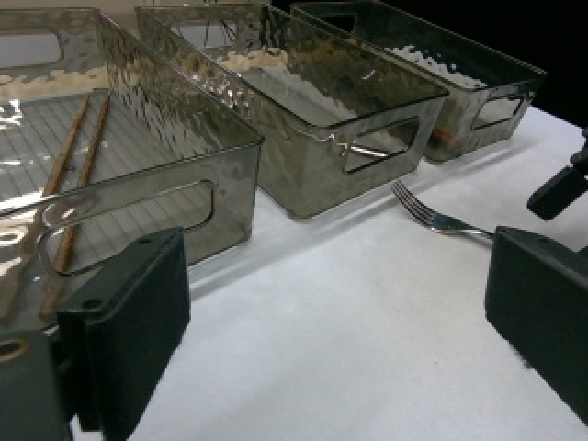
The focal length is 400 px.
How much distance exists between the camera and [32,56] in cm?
35.0

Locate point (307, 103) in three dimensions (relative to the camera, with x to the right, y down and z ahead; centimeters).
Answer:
(1.6, -13.0, 44.5)

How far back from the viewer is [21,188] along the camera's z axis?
0.28 metres

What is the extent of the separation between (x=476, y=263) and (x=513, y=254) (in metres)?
0.21

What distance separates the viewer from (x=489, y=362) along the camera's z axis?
21.8 cm

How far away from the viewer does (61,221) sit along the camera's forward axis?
0.559ft

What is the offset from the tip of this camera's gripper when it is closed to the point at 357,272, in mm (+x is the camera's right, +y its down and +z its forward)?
(28, 27, 146)

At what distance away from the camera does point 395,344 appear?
0.723 feet

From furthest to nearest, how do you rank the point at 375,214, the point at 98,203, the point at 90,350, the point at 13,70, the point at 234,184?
the point at 13,70 → the point at 375,214 → the point at 234,184 → the point at 98,203 → the point at 90,350

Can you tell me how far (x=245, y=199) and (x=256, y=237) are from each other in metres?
0.04

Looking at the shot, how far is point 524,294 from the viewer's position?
0.08 metres

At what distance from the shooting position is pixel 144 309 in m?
0.08

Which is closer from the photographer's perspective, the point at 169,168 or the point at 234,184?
the point at 169,168

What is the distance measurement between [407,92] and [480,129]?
94mm

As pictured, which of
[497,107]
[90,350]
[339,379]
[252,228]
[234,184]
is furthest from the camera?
[497,107]

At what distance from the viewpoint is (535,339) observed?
8.1 centimetres

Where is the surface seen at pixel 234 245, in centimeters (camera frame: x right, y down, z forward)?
(-3.8, 1.6, 26.1)

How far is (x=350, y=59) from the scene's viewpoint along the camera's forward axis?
0.40 meters

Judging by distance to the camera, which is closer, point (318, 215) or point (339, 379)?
point (339, 379)

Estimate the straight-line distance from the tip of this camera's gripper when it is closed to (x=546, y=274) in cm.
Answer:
5.2

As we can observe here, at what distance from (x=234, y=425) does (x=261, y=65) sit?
0.43 meters

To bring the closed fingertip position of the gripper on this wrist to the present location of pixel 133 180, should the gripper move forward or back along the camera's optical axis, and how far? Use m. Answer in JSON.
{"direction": "forward", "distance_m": 0.068}

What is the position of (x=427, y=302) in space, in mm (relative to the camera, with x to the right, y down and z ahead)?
(84, 51, 247)

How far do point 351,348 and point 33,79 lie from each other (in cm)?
36.0

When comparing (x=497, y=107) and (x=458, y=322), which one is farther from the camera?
(x=497, y=107)

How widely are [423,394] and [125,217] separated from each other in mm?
209

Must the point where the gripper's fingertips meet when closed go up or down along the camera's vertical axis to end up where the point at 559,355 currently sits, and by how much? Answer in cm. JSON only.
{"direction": "down", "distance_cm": 1.9}
